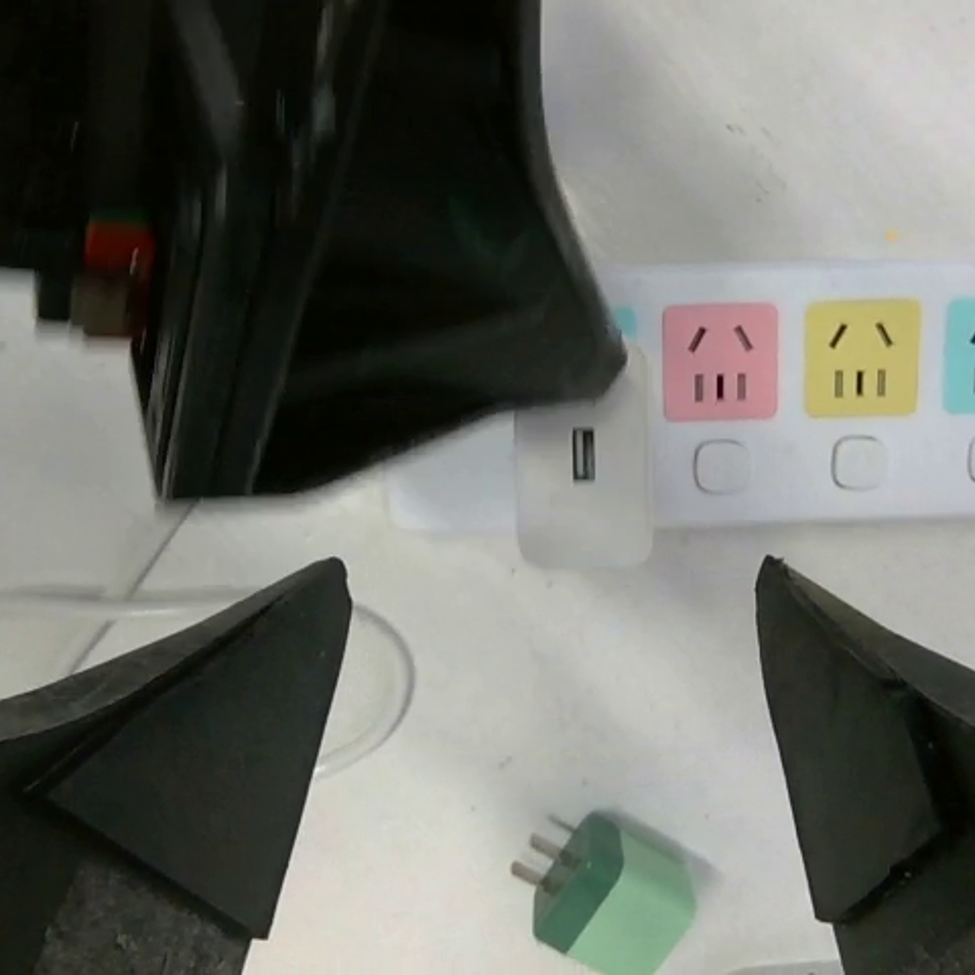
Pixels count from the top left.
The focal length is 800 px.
- How far away along the pointing direction is the white plug located at [581, 451] from the gripper fingertips? Give it in cm.
- 4.1 centimetres
- How far away along the pointing direction is the power strip located at [819, 391] from the gripper fingertips? Give it in cm.
- 9.1 centimetres
- Follow the gripper's pointing line: does it get within 3 centimetres of the white plug located at [581, 451]? (Y/N)
- Y
- To get my fingers lined up with the power strip located at [819, 391], which way and how far do I move sideways? Give it in cm.
- 7.6 centimetres to the right
- What is the distance that the fingertips are from the green plug located at [612, 898]? Give it in cm.
- 17.0 centimetres
